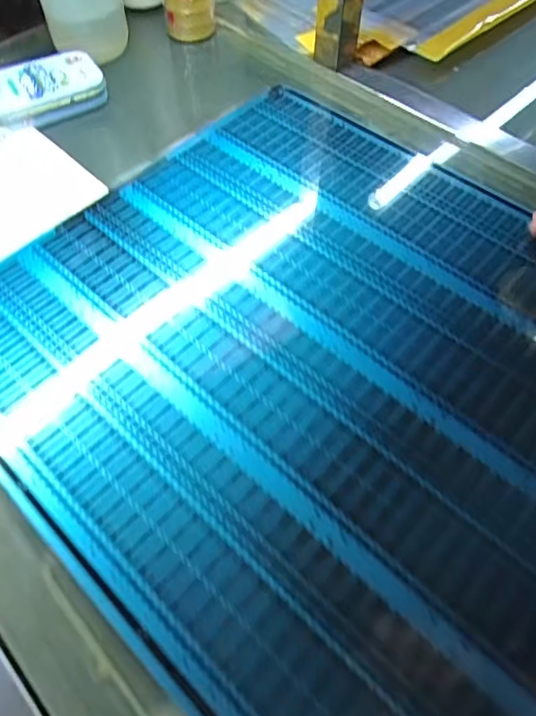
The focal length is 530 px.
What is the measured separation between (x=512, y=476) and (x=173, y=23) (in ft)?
1.69

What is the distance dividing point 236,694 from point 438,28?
1.921 ft

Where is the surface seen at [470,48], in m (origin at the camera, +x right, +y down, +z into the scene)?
(0.196, -0.300, 0.514)

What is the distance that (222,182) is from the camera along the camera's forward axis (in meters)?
0.41

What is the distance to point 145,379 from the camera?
0.32m

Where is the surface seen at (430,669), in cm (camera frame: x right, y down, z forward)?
(7.2, 13.7, 24.2)

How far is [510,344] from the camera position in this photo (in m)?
0.34

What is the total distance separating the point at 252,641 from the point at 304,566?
41 millimetres

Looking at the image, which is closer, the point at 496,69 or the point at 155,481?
the point at 155,481

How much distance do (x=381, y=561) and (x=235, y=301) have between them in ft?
0.58

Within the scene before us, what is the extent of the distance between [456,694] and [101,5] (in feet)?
1.89

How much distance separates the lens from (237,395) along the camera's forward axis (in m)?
0.31

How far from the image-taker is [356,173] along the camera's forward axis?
0.42 meters

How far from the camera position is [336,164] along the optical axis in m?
0.42

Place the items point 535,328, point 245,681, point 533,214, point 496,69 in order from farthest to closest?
point 496,69, point 533,214, point 535,328, point 245,681

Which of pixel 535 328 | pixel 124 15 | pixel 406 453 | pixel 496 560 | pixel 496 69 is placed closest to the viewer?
pixel 496 560

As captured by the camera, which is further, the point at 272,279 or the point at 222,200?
the point at 222,200

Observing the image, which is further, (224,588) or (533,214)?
(533,214)

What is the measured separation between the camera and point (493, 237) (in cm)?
38.3

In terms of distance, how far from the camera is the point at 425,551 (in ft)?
0.88

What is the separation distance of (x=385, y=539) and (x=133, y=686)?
0.14 m

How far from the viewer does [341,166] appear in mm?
422

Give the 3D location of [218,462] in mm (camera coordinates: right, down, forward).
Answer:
(-27, 57, 289)
